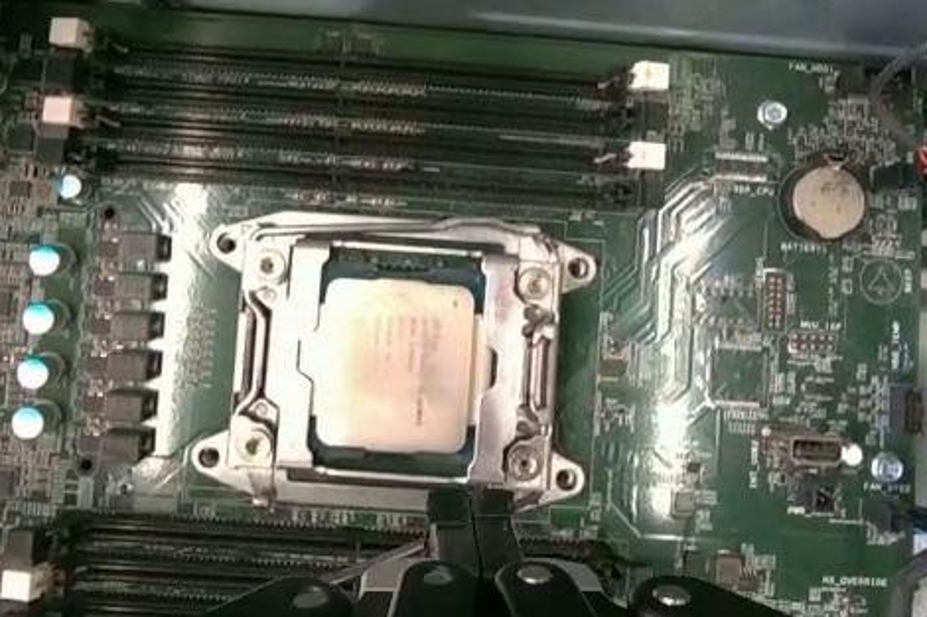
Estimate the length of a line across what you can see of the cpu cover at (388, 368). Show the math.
Actual size ≈ 7.5 cm
Edge pixels: (383, 506), (395, 219)
Size in pixels = √((395 − 383)² + (506 − 219)²) = 287 px
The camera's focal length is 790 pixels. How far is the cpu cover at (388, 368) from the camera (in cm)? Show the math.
Distance = focal length × actual size ÷ size in pixels = 790 × 7.5 ÷ 287 = 20.6 cm
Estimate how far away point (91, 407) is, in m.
0.202
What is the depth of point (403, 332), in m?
0.200
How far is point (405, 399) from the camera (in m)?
0.199
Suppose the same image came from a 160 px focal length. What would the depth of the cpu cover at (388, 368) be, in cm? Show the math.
Distance = focal length × actual size ÷ size in pixels = 160 × 7.5 ÷ 287 = 4.2 cm
